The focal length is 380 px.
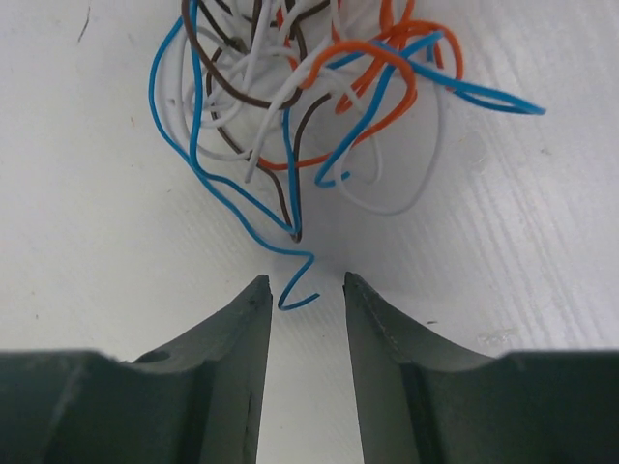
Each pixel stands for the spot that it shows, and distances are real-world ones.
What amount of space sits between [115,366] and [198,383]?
19mm

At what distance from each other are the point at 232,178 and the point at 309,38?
5.8cm

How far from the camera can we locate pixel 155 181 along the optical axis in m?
0.157

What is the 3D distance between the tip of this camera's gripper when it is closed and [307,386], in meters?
0.065

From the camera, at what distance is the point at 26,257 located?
195 mm

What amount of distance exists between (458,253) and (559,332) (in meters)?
0.049

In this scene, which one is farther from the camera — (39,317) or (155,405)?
(39,317)

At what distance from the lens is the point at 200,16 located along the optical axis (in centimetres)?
12.7

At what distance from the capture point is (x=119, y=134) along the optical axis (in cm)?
15.3

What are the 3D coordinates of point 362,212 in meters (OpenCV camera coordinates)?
(0.019, -0.009, 0.141)

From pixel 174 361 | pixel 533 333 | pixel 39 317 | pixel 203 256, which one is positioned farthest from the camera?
pixel 39 317

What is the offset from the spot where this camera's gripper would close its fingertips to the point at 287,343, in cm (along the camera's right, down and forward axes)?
(-0.9, 3.2, 2.6)

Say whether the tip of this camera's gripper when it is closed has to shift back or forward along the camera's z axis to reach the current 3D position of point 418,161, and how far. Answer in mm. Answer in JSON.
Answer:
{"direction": "back", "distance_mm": 21}

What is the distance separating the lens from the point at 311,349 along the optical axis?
17.4 cm

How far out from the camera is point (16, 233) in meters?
0.190

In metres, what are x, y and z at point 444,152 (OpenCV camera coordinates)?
(0.045, -0.028, 0.126)

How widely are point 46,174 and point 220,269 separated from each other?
0.091m

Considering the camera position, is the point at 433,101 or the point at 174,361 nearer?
the point at 174,361

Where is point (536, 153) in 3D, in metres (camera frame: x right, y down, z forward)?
(0.072, -0.027, 0.119)

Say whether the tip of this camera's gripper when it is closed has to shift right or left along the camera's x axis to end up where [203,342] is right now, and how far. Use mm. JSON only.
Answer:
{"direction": "left", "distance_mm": 22}

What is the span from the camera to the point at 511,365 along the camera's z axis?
0.112 feet

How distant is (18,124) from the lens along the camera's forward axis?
16.2cm

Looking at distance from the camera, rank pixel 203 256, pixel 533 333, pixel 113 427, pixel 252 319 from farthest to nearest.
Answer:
pixel 203 256
pixel 533 333
pixel 252 319
pixel 113 427

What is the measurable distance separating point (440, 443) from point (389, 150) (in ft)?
0.319

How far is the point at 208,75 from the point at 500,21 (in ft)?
0.310

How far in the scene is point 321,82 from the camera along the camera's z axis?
0.414ft
